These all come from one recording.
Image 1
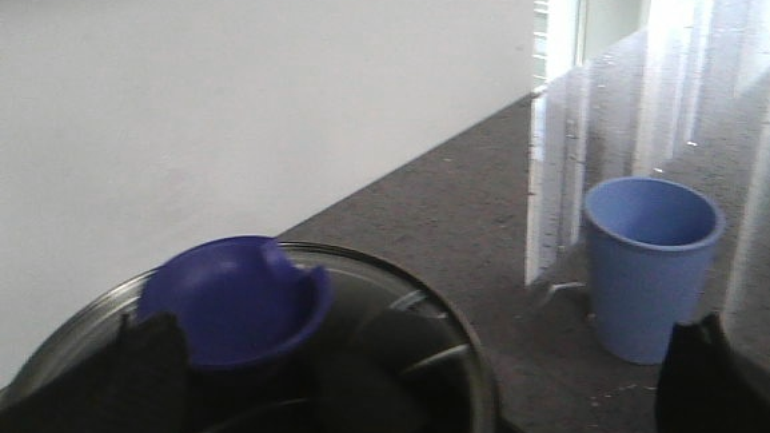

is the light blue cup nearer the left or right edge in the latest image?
Right

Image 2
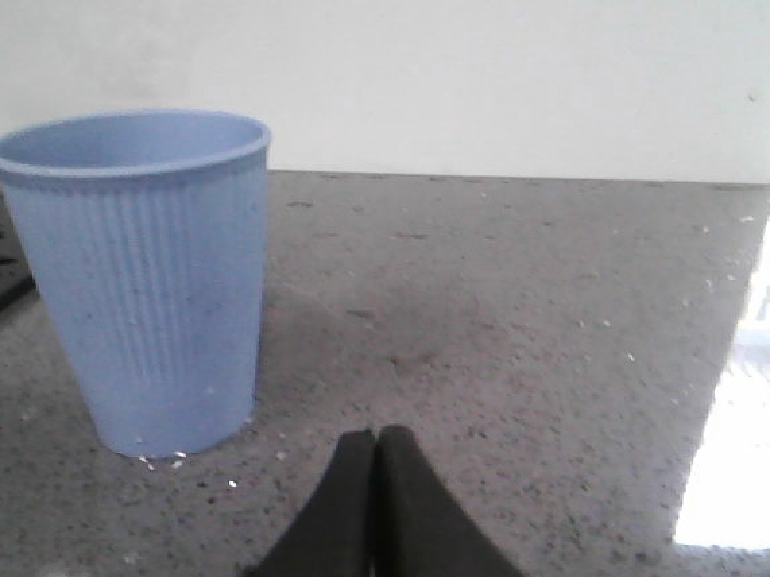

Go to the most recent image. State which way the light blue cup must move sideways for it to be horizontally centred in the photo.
Right

